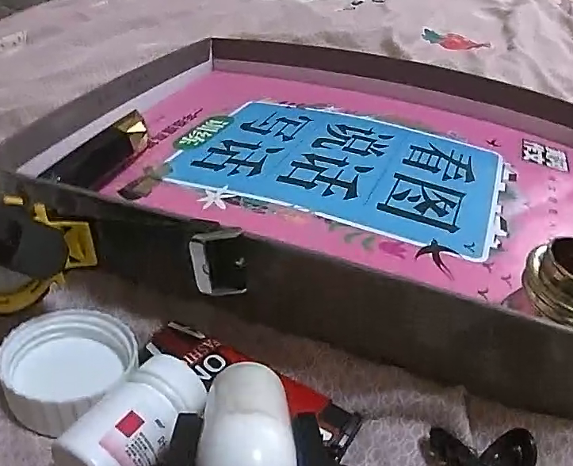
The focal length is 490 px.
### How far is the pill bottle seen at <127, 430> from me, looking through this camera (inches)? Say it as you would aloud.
five inches

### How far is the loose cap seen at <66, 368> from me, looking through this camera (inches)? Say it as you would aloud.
six inches

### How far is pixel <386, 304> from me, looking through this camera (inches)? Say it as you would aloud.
six inches

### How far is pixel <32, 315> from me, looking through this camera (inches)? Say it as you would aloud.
seven inches

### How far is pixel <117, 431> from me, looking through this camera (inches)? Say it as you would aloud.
five inches

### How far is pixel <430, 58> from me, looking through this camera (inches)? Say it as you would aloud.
sixteen inches

